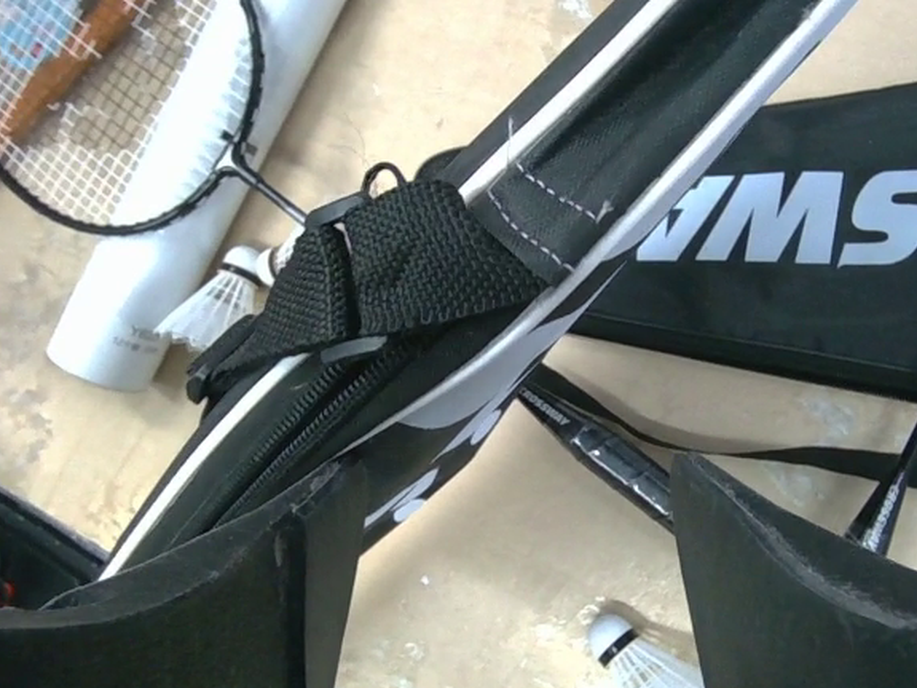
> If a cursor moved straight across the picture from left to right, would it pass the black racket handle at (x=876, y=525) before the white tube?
No
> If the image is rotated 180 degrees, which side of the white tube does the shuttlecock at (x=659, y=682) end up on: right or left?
Left
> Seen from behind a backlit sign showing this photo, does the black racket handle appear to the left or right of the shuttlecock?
Left
